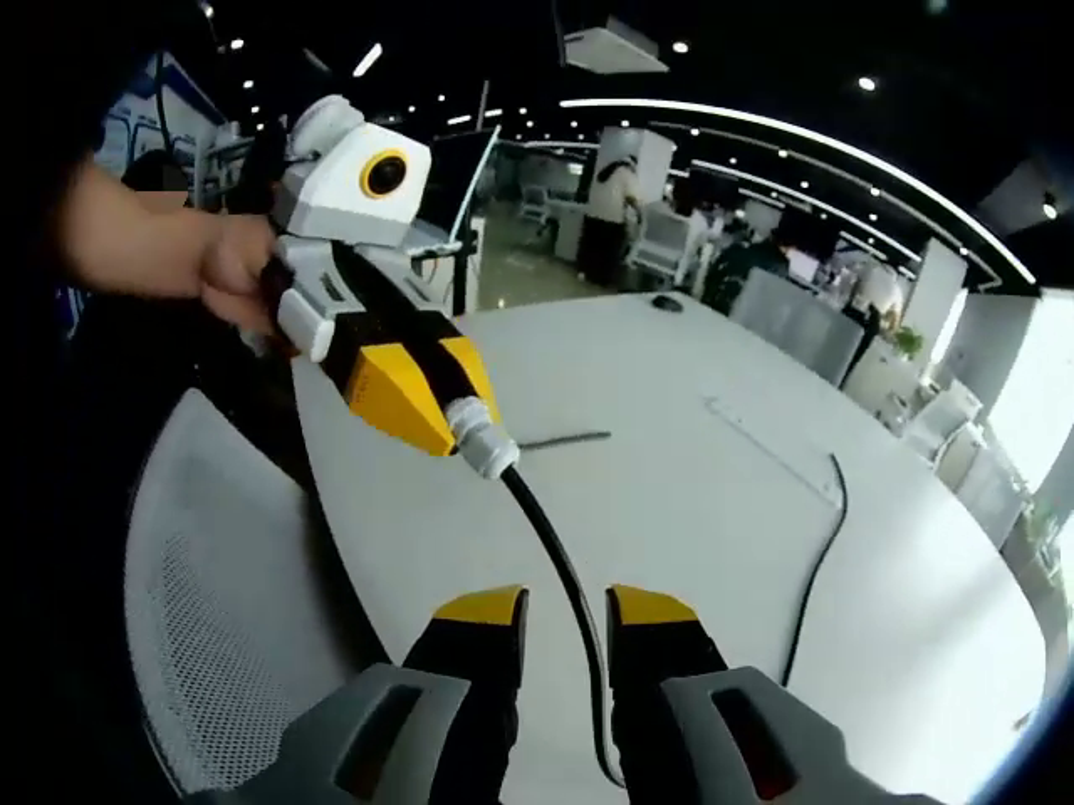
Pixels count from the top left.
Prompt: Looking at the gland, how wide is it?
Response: 1.8 cm

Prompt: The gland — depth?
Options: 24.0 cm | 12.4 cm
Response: 12.4 cm

